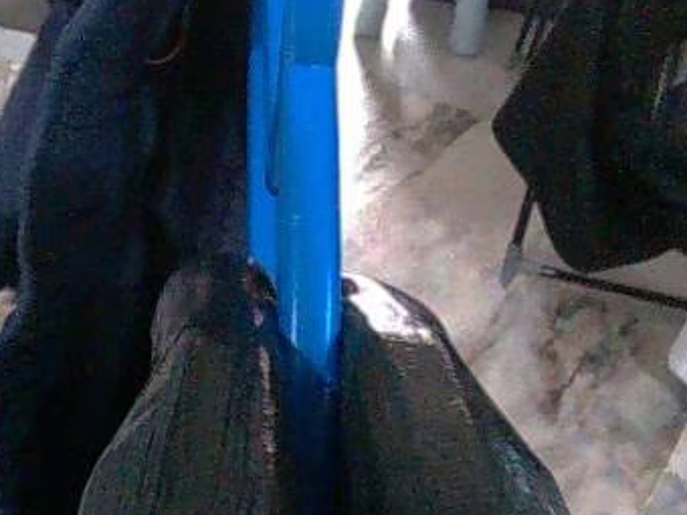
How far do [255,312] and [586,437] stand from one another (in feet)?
3.757

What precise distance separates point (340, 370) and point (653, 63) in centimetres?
85.5

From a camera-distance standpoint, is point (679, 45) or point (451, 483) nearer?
point (451, 483)

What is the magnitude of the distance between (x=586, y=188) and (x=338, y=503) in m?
0.903

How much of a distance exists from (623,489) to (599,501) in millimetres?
44

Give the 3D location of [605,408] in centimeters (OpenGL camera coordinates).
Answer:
(35.9, -21.0, -119.7)

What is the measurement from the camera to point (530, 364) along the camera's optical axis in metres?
1.238

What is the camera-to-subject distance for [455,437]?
0.066 metres

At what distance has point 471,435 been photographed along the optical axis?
6.7 centimetres

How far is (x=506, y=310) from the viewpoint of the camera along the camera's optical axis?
1327 mm

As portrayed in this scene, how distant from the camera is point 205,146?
0.136 m

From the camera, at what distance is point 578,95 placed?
36.01 inches

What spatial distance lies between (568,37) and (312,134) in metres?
0.913

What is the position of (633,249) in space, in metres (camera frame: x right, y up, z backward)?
(0.313, 0.009, -0.944)

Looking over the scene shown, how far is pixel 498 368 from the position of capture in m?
1.220

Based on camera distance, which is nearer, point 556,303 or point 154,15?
point 154,15

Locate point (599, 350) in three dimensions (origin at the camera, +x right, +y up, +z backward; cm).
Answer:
(37.9, -13.9, -129.1)

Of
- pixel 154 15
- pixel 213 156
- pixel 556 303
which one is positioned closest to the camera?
pixel 154 15

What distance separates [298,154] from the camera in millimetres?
78

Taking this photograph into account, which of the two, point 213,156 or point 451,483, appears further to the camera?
point 213,156

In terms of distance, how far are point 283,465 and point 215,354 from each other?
1.2cm

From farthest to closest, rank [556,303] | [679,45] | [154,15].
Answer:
1. [556,303]
2. [679,45]
3. [154,15]

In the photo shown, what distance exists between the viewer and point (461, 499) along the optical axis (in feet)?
0.204
